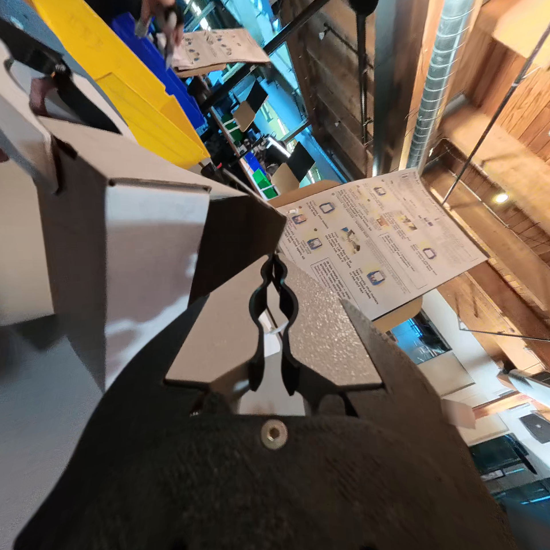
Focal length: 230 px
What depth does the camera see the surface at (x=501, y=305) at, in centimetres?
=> 442.4 cm.
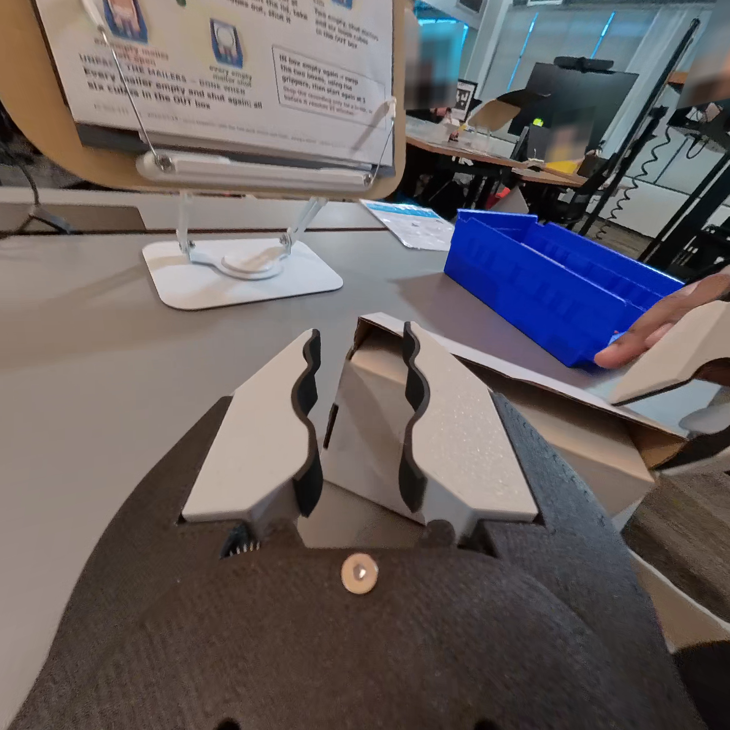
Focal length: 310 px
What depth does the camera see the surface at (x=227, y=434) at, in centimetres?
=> 8.1 cm.
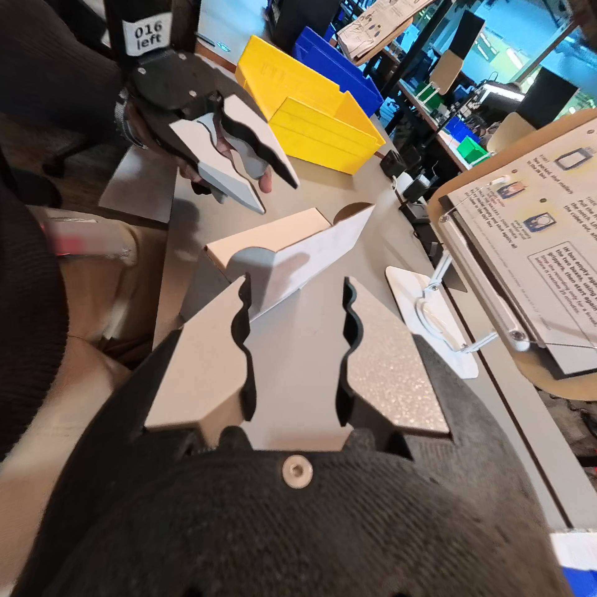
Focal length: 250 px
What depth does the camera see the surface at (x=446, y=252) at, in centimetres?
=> 42.2 cm.
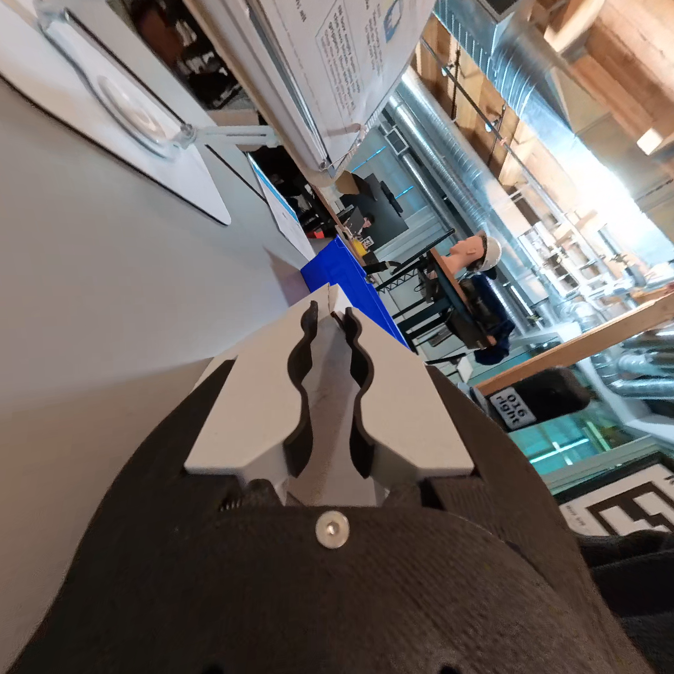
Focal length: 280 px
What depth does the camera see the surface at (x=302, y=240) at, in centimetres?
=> 76.5 cm.
